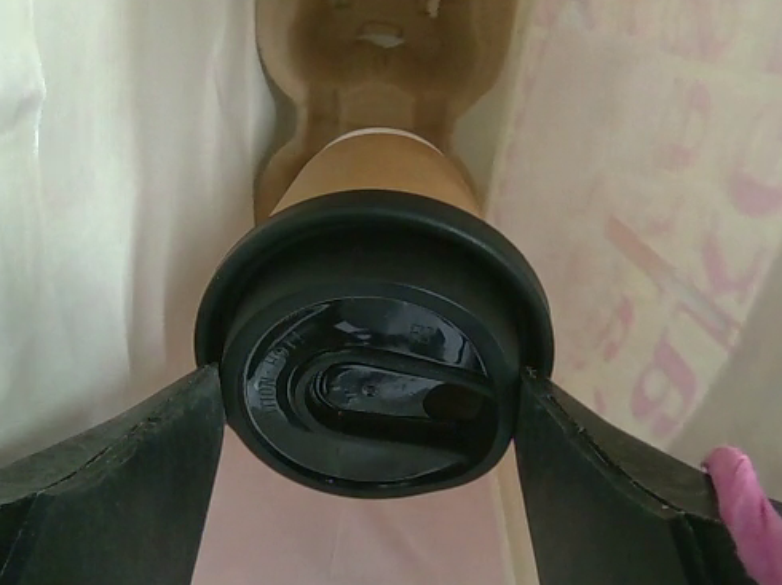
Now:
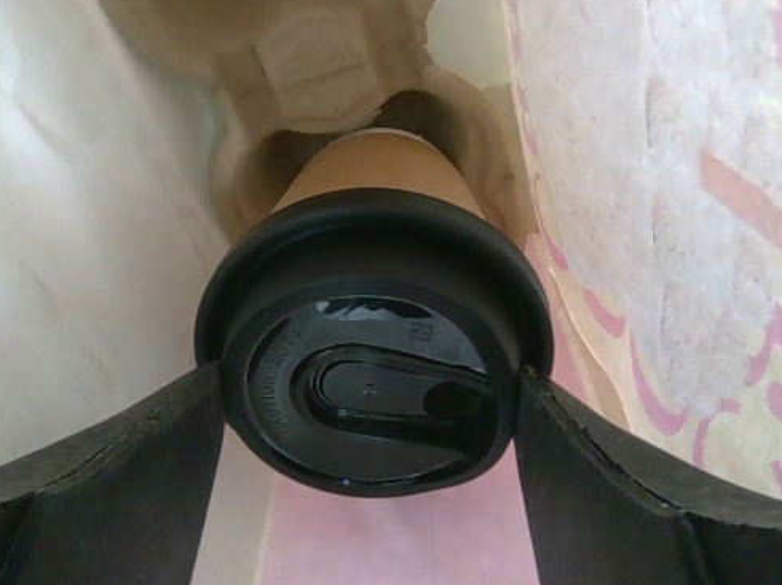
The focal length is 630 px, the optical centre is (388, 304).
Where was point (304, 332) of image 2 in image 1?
moved
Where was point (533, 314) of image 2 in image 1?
moved
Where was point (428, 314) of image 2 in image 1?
moved
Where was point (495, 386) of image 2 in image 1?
moved
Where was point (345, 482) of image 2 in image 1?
moved
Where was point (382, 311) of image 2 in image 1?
moved
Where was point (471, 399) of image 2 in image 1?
moved
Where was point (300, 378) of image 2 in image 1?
moved
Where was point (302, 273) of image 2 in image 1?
moved
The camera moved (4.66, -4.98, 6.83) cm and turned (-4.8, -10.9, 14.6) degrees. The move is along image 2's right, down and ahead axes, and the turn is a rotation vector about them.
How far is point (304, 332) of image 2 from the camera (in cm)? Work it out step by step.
Match in image 1: it moved, so can't triangulate
Depth ≈ 13.7 cm
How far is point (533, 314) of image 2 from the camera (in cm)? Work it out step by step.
Match in image 1: it moved, so can't triangulate
Depth ≈ 13.9 cm
